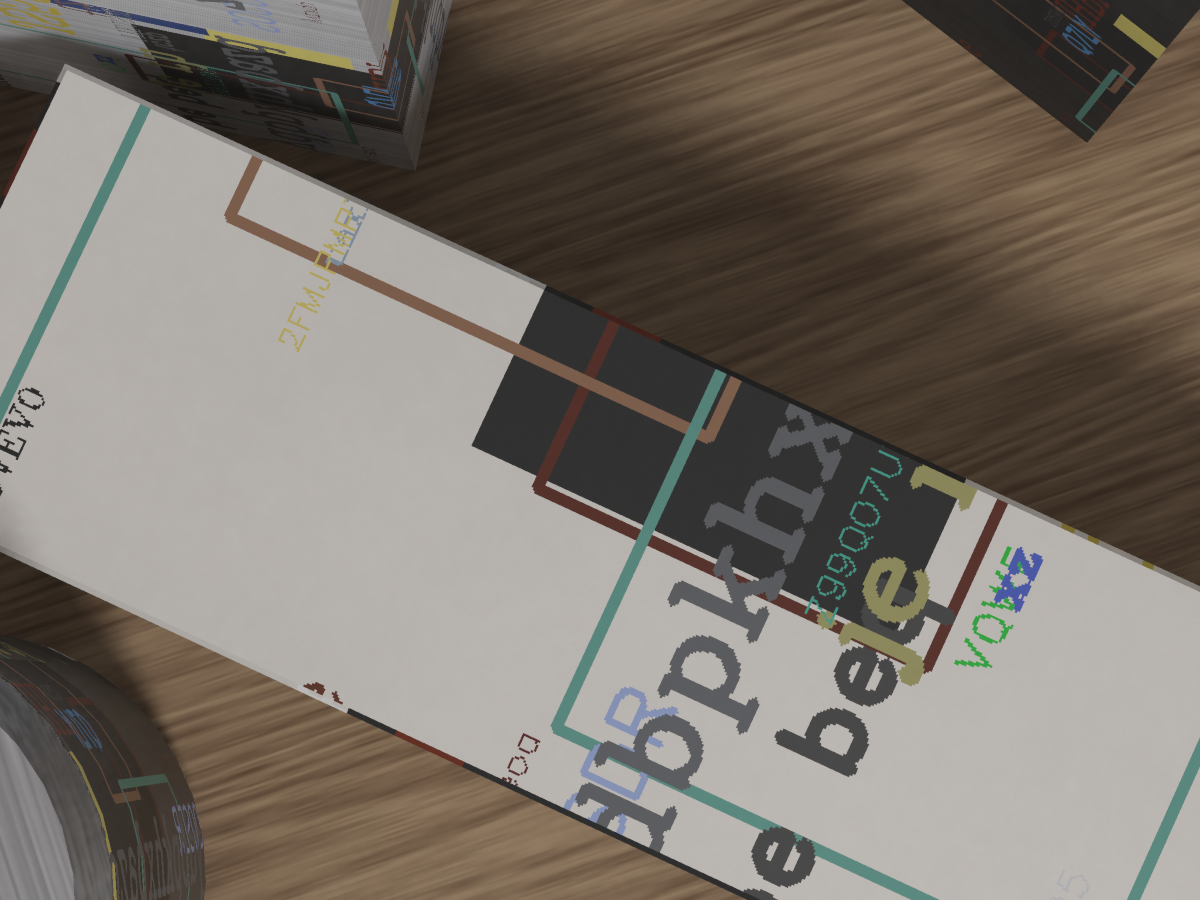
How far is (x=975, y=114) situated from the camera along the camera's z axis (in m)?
0.552

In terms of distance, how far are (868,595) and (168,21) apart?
0.394 ft

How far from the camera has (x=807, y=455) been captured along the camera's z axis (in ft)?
1.575

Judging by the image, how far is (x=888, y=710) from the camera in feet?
1.566

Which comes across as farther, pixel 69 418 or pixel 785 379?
pixel 785 379

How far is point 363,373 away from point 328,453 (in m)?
0.012

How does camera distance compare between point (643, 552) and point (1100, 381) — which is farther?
point (1100, 381)

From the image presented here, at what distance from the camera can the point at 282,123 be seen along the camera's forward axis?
530 mm

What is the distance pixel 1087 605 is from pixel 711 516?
52 mm

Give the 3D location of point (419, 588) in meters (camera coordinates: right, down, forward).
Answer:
(-0.024, 0.019, 0.479)

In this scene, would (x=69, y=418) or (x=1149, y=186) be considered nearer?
(x=69, y=418)

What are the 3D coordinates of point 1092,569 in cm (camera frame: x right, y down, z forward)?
(6.6, 1.6, 47.9)

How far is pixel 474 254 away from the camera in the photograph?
0.482 m

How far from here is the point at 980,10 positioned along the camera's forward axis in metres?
0.524

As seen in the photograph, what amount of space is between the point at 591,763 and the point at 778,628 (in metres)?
0.031

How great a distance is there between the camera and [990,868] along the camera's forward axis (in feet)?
1.561

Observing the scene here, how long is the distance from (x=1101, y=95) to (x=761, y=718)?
110 mm

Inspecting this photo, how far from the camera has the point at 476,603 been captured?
47.8 centimetres

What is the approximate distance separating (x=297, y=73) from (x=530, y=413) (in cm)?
5.6

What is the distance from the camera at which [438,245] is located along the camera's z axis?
482 mm

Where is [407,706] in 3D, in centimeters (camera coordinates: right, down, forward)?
(-2.6, 3.4, 47.7)
